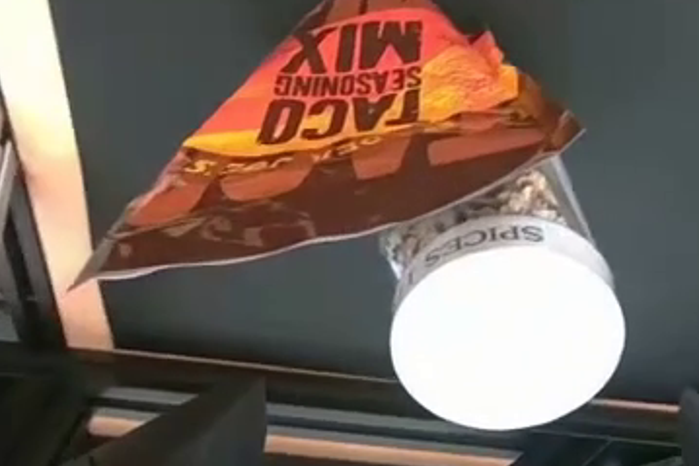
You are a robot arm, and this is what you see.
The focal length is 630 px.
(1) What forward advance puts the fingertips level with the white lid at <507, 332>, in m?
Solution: 0.02
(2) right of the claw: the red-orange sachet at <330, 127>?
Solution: no
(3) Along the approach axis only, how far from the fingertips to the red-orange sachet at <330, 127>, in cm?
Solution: 4
